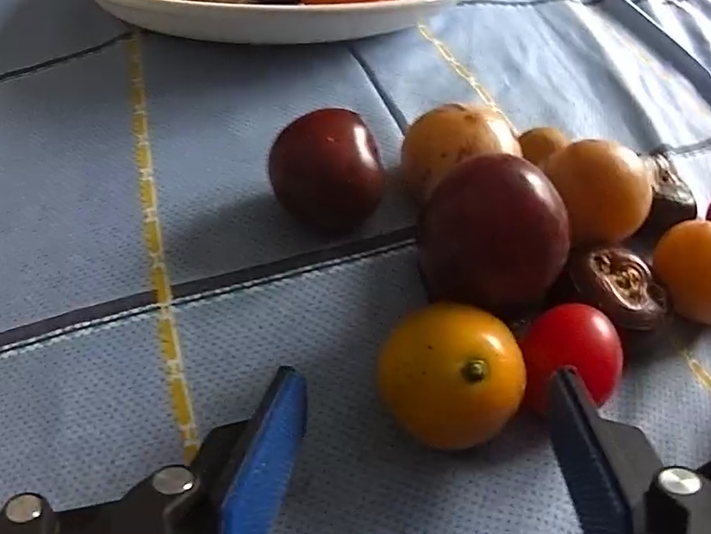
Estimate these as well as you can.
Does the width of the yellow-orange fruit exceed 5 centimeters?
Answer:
Nope
